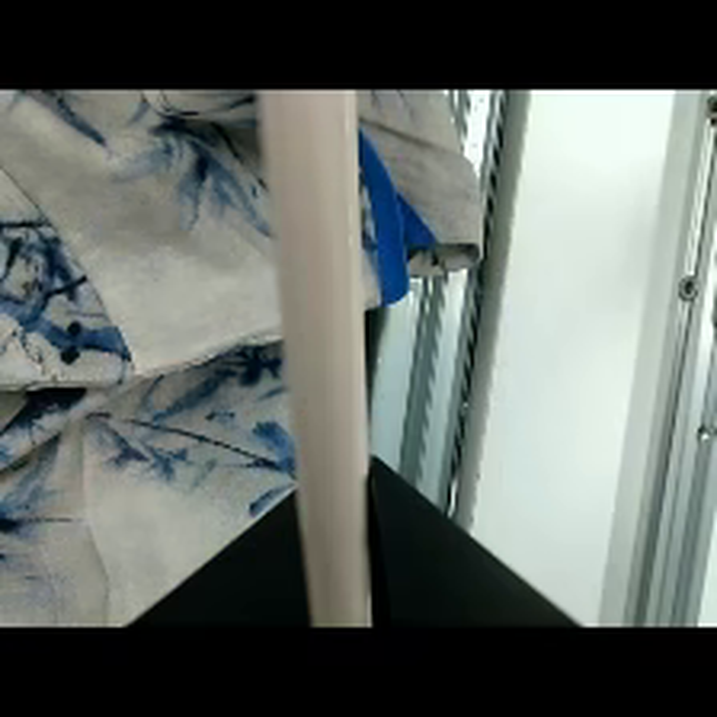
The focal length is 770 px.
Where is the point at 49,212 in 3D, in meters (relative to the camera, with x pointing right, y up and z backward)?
(-0.075, 0.042, -0.203)

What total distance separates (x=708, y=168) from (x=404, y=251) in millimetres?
149

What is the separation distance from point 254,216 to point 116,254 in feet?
0.132

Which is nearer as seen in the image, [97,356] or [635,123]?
[97,356]

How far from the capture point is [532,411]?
0.291 meters

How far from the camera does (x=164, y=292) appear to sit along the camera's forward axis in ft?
0.709

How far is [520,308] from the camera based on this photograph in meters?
0.286

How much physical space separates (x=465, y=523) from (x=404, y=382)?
59mm

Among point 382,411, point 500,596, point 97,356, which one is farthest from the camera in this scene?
point 382,411

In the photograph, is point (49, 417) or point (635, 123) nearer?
point (49, 417)

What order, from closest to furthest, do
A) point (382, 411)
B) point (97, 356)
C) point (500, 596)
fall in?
point (500, 596) < point (97, 356) < point (382, 411)

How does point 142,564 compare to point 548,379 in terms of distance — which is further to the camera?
point 548,379

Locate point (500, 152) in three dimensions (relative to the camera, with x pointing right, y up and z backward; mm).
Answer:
(61, 81, -282)

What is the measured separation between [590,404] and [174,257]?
171 millimetres

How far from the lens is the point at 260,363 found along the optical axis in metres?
0.256

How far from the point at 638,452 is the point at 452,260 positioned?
0.380ft

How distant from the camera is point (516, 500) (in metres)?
0.292

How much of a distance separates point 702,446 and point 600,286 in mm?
74

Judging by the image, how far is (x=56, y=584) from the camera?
0.709 ft

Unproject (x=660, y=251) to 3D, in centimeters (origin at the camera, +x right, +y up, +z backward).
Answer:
(12.6, 4.6, -29.8)

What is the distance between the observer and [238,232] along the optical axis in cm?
22.0

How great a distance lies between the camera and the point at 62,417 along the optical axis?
22.0cm

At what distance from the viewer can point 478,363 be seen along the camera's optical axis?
0.290 metres
